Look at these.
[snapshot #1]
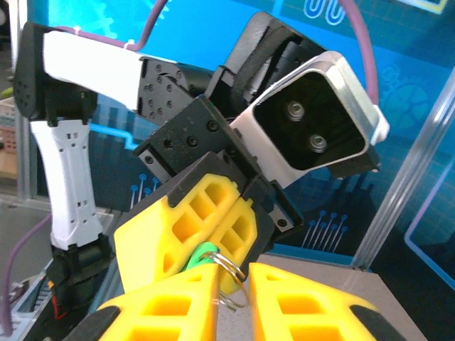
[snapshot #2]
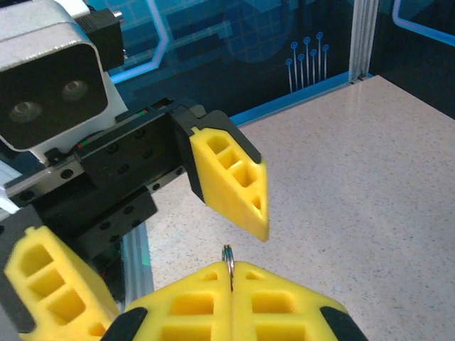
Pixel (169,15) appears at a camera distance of 23.2 inches.
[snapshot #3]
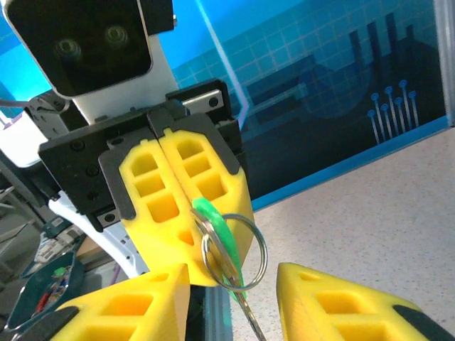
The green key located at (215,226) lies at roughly 3.5 inches from the camera.
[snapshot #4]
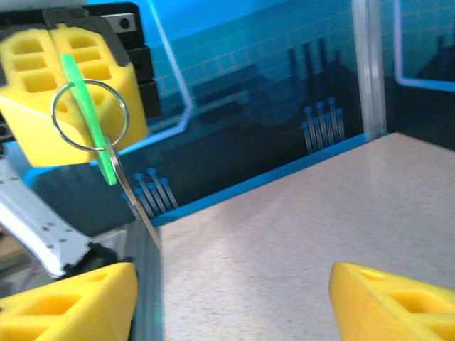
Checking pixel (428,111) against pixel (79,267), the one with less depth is pixel (79,267).
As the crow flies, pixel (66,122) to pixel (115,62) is 1.4 inches.
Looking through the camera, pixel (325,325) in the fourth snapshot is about 15.0 inches away.
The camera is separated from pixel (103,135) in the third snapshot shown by 5.1 inches.
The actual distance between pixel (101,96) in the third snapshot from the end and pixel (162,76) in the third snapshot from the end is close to 23.5 inches.
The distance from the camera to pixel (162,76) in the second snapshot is 26.3 inches.
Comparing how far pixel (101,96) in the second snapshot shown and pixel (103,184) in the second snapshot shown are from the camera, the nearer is pixel (101,96) in the second snapshot shown.
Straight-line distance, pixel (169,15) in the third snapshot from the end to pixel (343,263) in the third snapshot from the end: 23.3 inches.
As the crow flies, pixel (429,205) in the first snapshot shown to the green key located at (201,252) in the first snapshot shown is 32.9 inches.
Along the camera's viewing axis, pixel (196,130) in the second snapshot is 5.9 inches out.
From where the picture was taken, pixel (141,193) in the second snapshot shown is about 6.7 inches away.
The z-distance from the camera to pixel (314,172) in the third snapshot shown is 31.1 inches.
